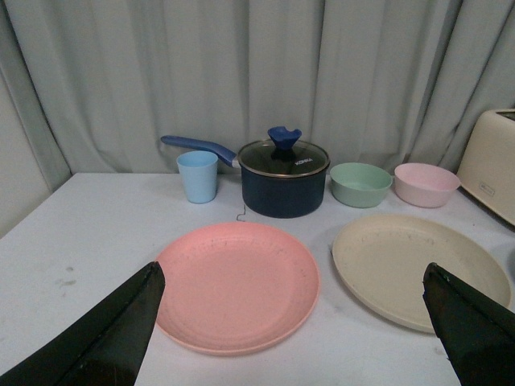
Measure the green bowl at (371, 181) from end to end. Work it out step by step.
Actual size ≈ 11.1 cm
Endpoints: (331, 185), (390, 185)
Size in pixels = 390 - 331 = 59 px
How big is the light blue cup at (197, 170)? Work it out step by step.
Actual size ≈ 10.3 cm
Endpoints: (197, 150), (197, 203)
Size in pixels = 203 - 150 = 53 px
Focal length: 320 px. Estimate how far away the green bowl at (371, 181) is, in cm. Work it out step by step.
Distance from the camera = focal length × actual size / size in pixels = 320 × 11.1 / 59 = 60.2 cm
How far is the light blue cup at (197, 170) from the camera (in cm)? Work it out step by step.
Distance from the camera = focal length × actual size / size in pixels = 320 × 10.3 / 53 = 62.2 cm
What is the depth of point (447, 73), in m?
0.591
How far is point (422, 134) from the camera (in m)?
0.665
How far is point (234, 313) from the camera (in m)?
0.398
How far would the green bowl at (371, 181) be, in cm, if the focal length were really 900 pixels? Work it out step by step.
Distance from the camera = focal length × actual size / size in pixels = 900 × 11.1 / 59 = 169.3 cm
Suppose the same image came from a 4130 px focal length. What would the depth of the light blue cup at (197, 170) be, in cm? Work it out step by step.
Distance from the camera = focal length × actual size / size in pixels = 4130 × 10.3 / 53 = 802.6 cm
